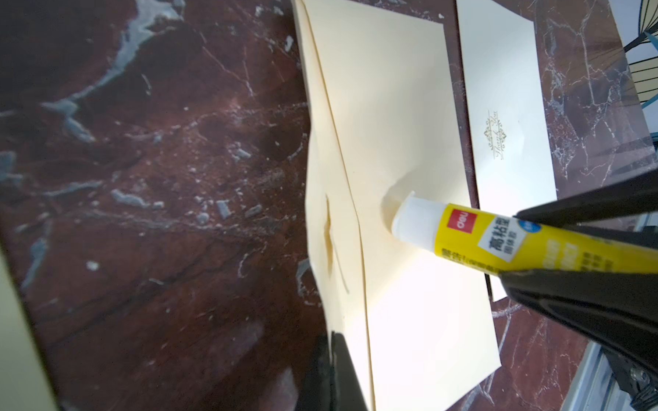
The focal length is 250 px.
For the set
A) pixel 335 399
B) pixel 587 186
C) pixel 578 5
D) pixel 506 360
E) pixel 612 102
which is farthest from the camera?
pixel 612 102

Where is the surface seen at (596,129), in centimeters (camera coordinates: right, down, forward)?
(30.8, -8.2, 28.4)

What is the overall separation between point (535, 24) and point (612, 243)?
0.855 feet

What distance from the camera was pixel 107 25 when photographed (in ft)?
0.294

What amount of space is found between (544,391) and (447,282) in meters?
0.136

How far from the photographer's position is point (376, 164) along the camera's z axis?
13.7 centimetres

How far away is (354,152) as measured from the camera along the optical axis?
131 mm

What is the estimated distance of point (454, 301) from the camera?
15.4 centimetres

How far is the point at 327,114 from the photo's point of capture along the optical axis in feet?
0.414

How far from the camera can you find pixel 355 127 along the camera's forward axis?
133mm

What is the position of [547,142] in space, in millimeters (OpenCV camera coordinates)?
(200, -54, 226)

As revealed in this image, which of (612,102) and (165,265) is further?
(612,102)

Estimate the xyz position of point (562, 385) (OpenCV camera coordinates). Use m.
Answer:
(0.191, 0.138, 0.203)

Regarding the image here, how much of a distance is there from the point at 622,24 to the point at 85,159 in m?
0.679

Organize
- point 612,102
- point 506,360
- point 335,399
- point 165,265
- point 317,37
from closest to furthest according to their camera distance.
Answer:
point 335,399
point 165,265
point 317,37
point 506,360
point 612,102

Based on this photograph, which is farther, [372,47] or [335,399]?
[372,47]

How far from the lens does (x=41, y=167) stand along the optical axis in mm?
79

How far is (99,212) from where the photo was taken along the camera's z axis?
0.084m

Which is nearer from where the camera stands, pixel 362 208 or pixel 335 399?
pixel 335 399

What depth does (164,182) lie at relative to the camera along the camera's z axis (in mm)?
93

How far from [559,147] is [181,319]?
0.328 metres

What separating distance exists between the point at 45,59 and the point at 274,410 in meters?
0.146
